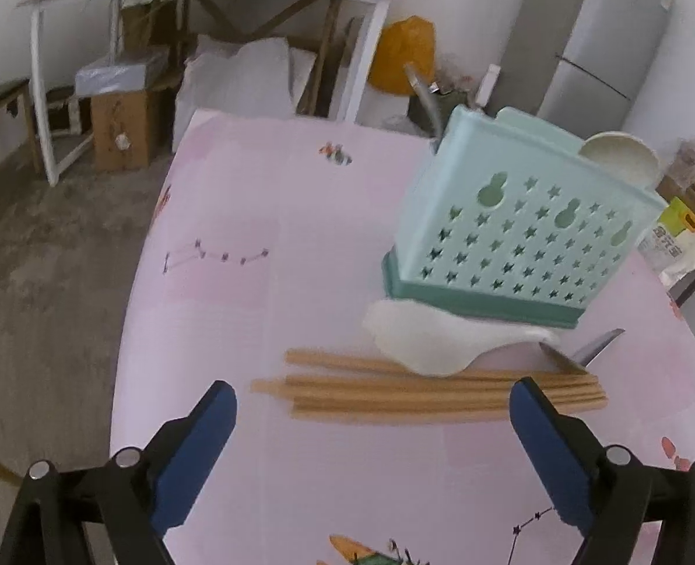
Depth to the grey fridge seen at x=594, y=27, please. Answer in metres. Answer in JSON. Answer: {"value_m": 1.076}
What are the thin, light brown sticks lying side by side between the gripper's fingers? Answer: They are chopsticks.
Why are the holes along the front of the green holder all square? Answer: They aren't square; most are star-shaped, and a few larger ones have a rounded gourd-like shape.
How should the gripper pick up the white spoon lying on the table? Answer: Grip it gently by its handle.
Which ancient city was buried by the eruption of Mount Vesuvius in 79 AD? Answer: Pompeii (Herculaneum was buried too).
